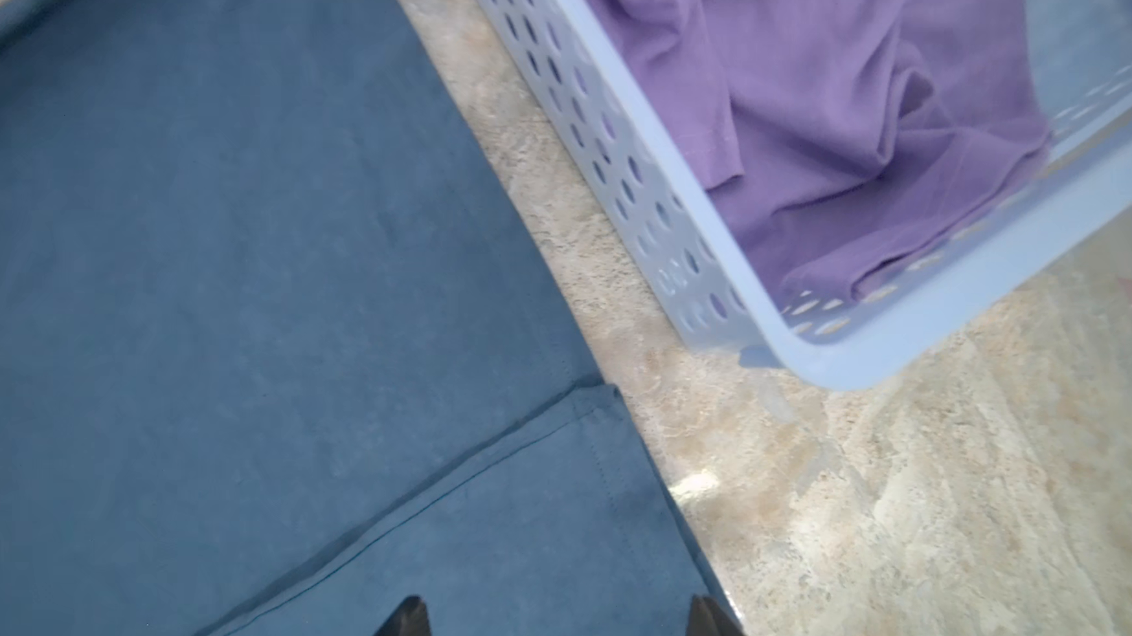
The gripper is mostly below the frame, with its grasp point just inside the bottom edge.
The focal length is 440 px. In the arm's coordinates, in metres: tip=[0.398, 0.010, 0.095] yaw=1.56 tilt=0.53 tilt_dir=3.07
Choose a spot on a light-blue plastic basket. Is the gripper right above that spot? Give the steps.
Light-blue plastic basket: pixel (866, 339)
Where the gripper would land: (562, 522)
Offset right in the picture ≈ 0.065 m
Offset up in the picture ≈ 0.058 m
Picture right, in the arm's axes = (cos(yaw), sin(yaw)) = (cos(1.56), sin(1.56)) = (0.011, 1.000)
Picture up, in the arm's axes = (-sin(yaw), cos(yaw)) = (-1.000, 0.011)
Move = offset right × picture right + offset up × picture up = 0.065 × (0.011, 1.000) + 0.058 × (-1.000, 0.011) = (-0.057, 0.066) m
New position = tip + move = (0.398, 0.010) + (-0.057, 0.066) = (0.341, 0.076) m
Distance to move = √((-0.057)² + 0.066²) = 0.087 m
Lined up (within 0.02 m)? 0.087 ≥ 0.02, so no
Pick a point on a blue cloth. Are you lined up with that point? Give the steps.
Blue cloth: pixel (300, 417)
Where the gripper would land: (562, 522)
Offset right in the picture ≈ -0.102 m
Offset up in the picture ≈ 0.038 m
Picture right, in the arm's axes = (cos(yaw), sin(yaw)) = (cos(1.56), sin(1.56)) = (0.011, 1.000)
Picture up, in the arm's axes = (-sin(yaw), cos(yaw)) = (-1.000, 0.011)
Move = offset right × picture right + offset up × picture up = -0.102 × (0.011, 1.000) + 0.038 × (-1.000, 0.011) = (-0.039, -0.102) m
New position = tip + move = (0.398, 0.010) + (-0.039, -0.102) = (0.359, -0.092) m
Distance to move = √((-0.039)² + (-0.102)²) = 0.109 m
Lined up (within 0.02 m)? 0.109 ≥ 0.02, so no
